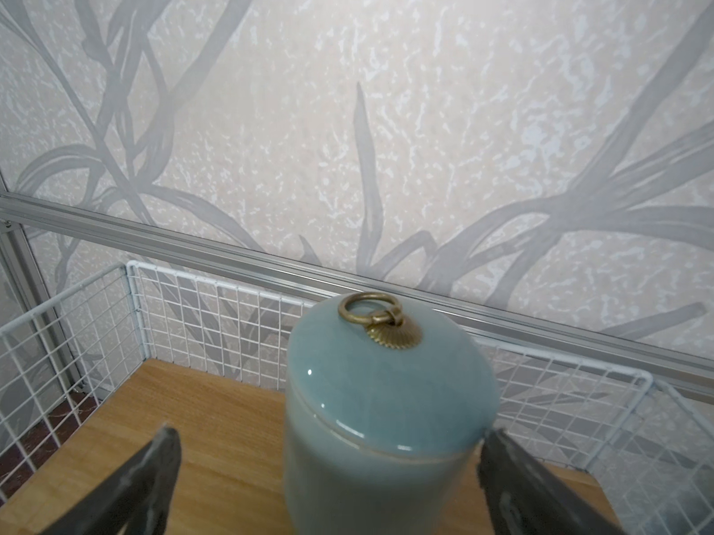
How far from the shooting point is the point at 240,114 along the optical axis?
0.332 metres

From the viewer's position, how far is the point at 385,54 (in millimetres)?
288

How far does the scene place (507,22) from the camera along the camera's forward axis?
267mm

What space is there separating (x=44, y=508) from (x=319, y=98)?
0.343m

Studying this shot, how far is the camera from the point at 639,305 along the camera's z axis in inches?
13.76

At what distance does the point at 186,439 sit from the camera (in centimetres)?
15.9

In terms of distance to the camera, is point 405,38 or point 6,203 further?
point 6,203

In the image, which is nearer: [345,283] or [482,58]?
[482,58]

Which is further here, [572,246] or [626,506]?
[626,506]

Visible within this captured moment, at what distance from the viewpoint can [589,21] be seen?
26.0 centimetres

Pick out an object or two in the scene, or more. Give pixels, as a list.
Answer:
- glossy blue-grey canister (388,417)

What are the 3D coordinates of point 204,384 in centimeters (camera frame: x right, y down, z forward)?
(-10.3, 7.3, 19.1)

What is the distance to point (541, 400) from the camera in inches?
16.70

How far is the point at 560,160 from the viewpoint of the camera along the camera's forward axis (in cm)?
30.4

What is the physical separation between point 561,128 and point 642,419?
34.8 cm

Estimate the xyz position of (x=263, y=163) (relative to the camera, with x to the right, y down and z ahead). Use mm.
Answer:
(-114, -116, 352)

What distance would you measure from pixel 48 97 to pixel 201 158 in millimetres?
228

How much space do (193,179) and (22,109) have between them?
26.7 centimetres
